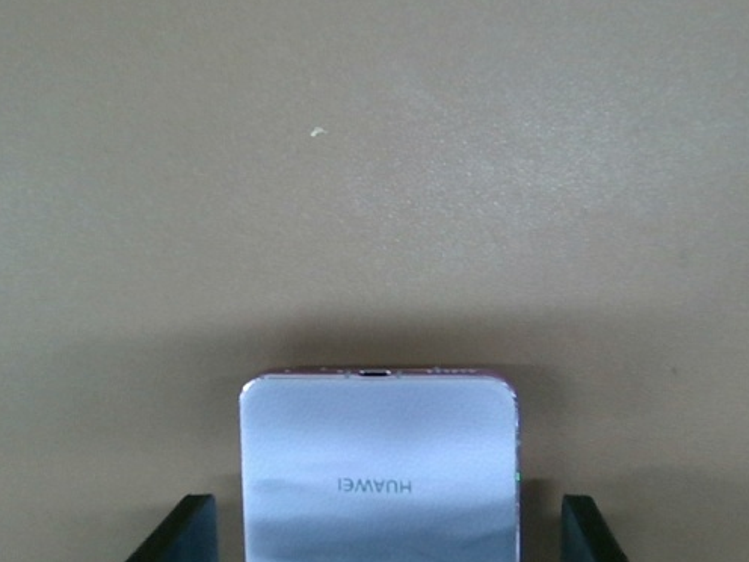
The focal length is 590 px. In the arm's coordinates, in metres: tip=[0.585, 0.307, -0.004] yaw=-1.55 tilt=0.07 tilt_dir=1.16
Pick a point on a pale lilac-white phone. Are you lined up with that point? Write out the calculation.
Pale lilac-white phone: pixel (379, 509)
Spot straight below the gripper: (389, 508)
Gap right in the image ≈ -0.001 m
Gap up in the image ≈ 0.004 m
Image right, in the arm's axes = (cos(yaw), sin(yaw)) = (cos(-1.55), sin(-1.55)) = (0.021, -1.000)
Image up, in the arm's axes = (-sin(yaw), cos(yaw)) = (1.000, 0.021)
Move = gap right × image right + gap up × image up = -0.001 × (0.021, -1.000) + 0.004 × (1.000, 0.021) = (0.004, 0.001) m
Goal = tip + move = (0.585, 0.307) + (0.004, 0.001) = (0.589, 0.308) m
Length of the move = √(0.004² + 0.001²) = 0.004 m
Lined up (within 0.02 m)? 0.004 < 0.02, so yes
